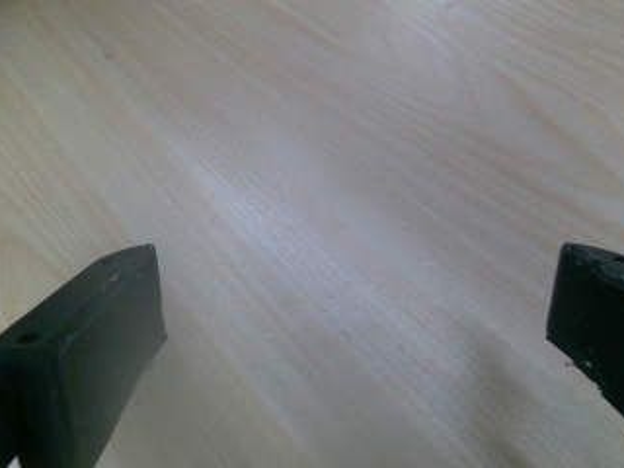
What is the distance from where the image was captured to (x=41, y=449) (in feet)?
0.200

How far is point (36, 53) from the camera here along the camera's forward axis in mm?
206

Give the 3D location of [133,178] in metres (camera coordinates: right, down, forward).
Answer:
(-0.070, -0.022, 0.166)

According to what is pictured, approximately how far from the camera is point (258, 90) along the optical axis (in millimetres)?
181

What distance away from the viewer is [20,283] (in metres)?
0.150

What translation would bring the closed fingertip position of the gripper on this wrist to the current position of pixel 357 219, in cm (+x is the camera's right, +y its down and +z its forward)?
(0.6, -1.2, 3.7)

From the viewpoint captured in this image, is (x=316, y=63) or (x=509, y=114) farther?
(x=316, y=63)

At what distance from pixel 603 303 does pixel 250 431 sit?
0.095m

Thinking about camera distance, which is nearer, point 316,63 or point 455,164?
point 455,164

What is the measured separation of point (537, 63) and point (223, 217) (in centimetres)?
14.2

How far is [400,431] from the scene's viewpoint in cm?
11.8

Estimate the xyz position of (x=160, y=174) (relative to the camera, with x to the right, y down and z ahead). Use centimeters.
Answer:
(-5.9, -2.3, 16.6)

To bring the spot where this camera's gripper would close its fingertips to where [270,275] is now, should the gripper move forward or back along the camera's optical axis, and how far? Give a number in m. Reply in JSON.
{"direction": "forward", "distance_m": 0.030}

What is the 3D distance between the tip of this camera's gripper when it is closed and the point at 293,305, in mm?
34

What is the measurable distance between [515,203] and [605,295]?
0.075 metres

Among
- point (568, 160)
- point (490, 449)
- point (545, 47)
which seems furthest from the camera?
point (545, 47)

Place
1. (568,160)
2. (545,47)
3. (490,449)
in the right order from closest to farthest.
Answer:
(490,449)
(568,160)
(545,47)

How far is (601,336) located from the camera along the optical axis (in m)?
0.079

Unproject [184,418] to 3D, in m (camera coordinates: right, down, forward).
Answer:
(-0.038, 0.054, 0.125)

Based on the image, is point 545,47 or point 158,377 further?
point 545,47

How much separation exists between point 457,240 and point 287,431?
8.1 cm

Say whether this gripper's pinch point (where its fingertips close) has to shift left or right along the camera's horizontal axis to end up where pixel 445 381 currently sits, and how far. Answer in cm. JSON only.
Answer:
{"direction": "right", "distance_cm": 2.9}

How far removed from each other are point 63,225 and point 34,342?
0.374 ft

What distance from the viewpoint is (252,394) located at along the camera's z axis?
12.6cm

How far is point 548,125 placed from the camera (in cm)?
15.9

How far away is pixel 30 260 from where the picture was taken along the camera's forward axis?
153 mm

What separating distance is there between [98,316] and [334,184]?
0.102 meters
